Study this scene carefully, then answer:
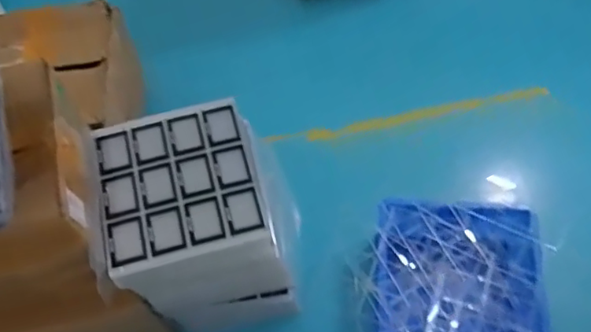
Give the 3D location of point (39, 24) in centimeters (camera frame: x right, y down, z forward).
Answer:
(-64.1, -35.2, 147.2)

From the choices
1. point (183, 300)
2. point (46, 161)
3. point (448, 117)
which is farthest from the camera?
point (448, 117)

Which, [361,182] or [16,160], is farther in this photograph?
[361,182]

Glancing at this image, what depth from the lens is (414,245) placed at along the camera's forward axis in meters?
1.231

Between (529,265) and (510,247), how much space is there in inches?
2.17

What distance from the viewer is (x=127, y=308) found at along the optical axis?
3.640 feet

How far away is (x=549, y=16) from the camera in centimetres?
216.4

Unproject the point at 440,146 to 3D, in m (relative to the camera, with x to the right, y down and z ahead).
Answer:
(0.456, -0.059, 1.775)

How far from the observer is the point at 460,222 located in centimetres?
124.8

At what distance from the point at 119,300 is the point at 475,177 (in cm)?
125.4

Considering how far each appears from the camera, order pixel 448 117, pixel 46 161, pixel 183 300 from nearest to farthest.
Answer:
pixel 46 161, pixel 183 300, pixel 448 117

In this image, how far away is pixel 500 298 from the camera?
116.1 centimetres

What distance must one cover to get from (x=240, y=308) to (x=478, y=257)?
0.534 meters

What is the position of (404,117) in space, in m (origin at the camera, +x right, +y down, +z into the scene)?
(0.318, -0.138, 1.643)

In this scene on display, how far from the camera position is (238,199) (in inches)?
39.90

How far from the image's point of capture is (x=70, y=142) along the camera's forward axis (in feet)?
3.371

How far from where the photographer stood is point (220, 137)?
3.563ft

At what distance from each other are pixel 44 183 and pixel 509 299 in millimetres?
917

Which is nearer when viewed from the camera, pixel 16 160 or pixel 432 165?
pixel 16 160

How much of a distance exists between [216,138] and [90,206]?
0.257m

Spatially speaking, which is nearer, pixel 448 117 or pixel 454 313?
pixel 454 313

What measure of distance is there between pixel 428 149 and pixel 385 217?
1.829 ft

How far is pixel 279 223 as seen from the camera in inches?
50.64
